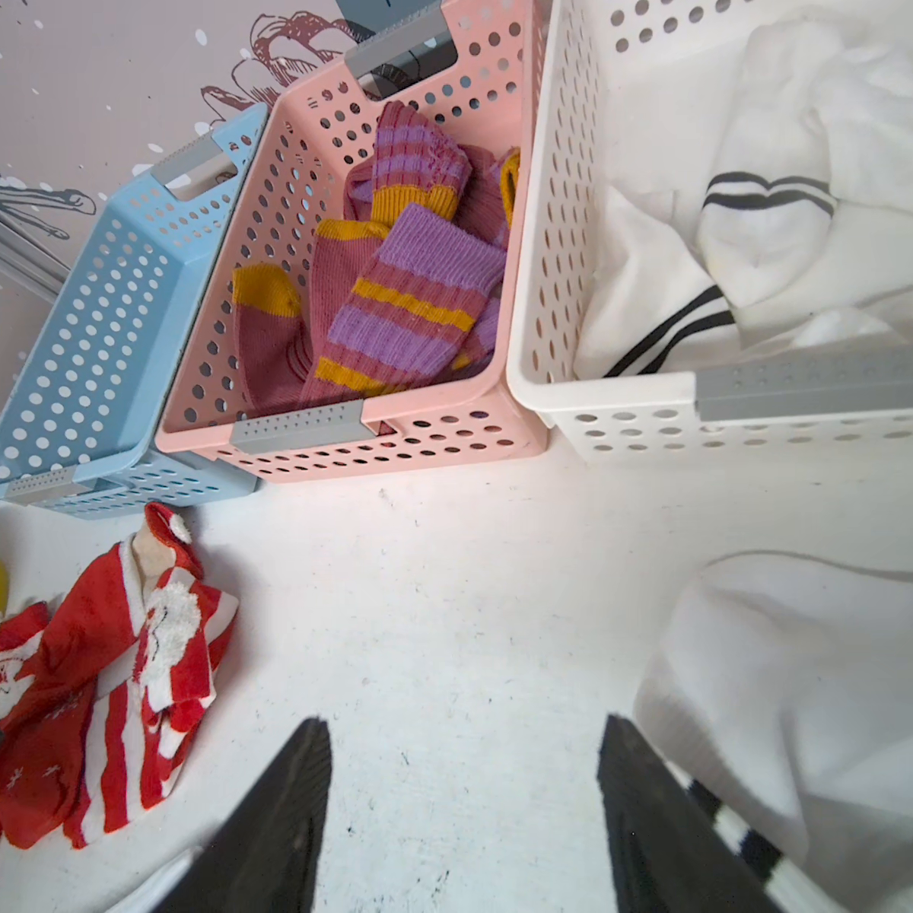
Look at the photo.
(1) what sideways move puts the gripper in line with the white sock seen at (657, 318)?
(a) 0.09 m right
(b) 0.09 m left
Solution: a
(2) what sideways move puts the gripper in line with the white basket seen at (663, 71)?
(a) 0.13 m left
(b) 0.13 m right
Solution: b
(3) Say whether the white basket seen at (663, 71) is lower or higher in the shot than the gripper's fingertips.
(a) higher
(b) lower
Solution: a
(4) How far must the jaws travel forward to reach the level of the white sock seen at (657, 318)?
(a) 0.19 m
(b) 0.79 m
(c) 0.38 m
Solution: a
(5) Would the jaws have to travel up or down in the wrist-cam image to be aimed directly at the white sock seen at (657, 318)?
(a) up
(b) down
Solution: a
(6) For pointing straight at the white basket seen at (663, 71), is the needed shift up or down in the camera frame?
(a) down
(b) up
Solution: b
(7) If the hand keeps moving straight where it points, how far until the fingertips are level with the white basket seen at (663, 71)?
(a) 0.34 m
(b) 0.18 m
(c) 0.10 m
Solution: a
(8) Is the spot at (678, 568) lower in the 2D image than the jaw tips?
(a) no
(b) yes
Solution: a
